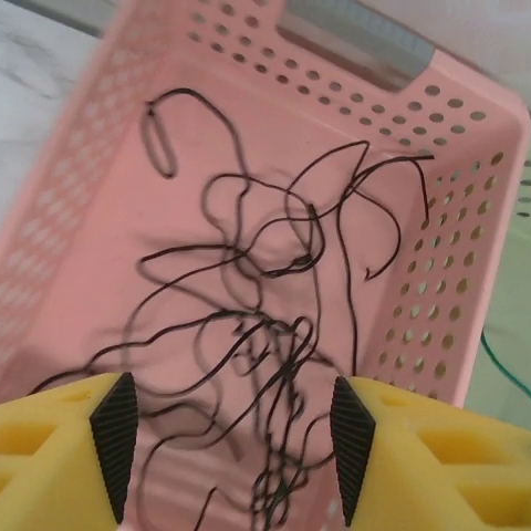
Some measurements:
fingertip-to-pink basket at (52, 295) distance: 17.8cm
